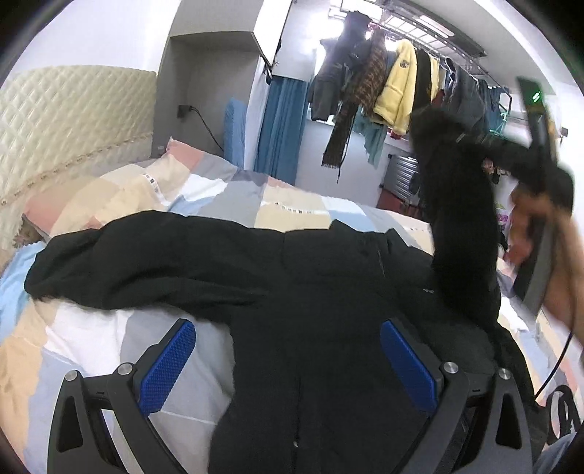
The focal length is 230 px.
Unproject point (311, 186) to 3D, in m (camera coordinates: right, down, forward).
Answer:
(0.241, -0.742, 2.363)

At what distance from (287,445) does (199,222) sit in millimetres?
345

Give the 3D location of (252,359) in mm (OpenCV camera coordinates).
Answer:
(-38, 108, 214)

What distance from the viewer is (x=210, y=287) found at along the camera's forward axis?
0.30m

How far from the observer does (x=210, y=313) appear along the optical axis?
11.41 inches

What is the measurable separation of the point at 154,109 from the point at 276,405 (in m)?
1.24

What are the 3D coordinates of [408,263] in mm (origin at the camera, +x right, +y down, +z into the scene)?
(292, 19, 496)

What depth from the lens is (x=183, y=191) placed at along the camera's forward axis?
672 mm

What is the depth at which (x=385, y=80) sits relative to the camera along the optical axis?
37.21 inches

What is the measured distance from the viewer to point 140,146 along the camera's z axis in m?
0.79

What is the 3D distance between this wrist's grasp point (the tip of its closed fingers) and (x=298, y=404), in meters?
0.14

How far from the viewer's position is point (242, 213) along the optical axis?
62.2 cm

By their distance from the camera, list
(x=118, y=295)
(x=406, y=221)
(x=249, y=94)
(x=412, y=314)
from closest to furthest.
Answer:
(x=118, y=295) → (x=412, y=314) → (x=406, y=221) → (x=249, y=94)

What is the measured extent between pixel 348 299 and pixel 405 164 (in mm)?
2045

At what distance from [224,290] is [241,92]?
1.34 metres

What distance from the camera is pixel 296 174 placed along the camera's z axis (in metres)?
2.28

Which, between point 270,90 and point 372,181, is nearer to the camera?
point 270,90

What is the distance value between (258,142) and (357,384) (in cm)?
217.0

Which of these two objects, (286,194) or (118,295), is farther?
(286,194)

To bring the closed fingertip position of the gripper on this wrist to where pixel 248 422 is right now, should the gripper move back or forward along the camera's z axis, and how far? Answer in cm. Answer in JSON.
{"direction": "forward", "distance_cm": 2.2}

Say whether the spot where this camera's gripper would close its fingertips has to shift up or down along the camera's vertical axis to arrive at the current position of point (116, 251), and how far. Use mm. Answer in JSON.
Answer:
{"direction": "up", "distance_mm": 40}

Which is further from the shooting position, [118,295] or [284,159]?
[284,159]

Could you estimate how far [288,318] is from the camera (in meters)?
0.29

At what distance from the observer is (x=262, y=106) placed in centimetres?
161.2

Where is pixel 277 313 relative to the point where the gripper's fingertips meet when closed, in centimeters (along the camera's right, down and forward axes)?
(-1.6, 4.4, 16.7)

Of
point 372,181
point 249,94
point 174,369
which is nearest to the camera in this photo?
point 174,369

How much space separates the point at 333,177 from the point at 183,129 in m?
1.61
